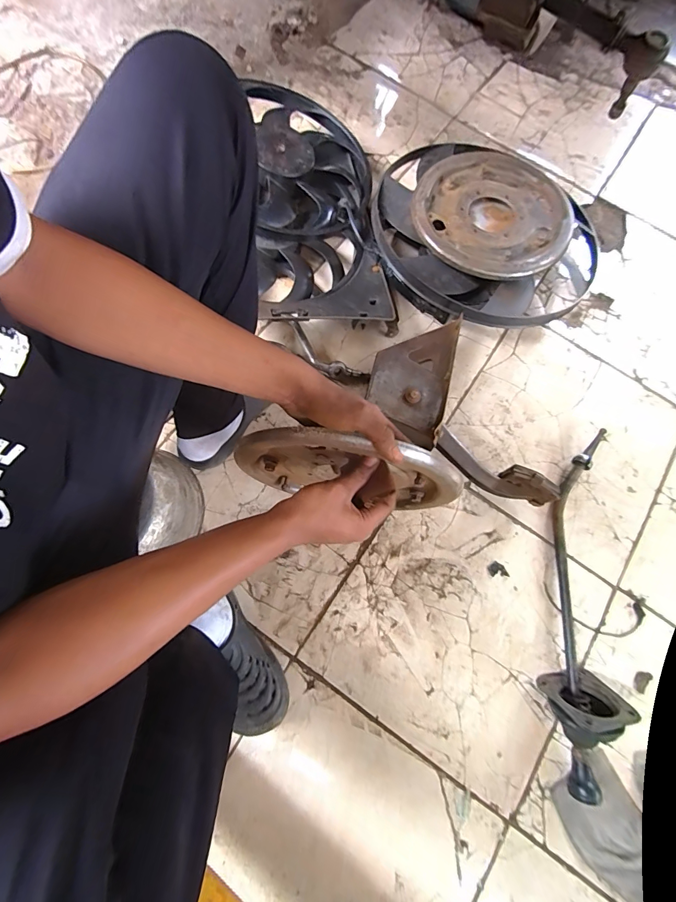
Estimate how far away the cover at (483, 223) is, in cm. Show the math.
Edges: (410, 215), (574, 215)
True size: about 31.9 cm
Apparent size = 574 - 410 = 164 px
Focal length: about 380 px
Distance from the camera = focal length * true size / apparent size = 380 * 31.9 / 164 = 73.9 cm
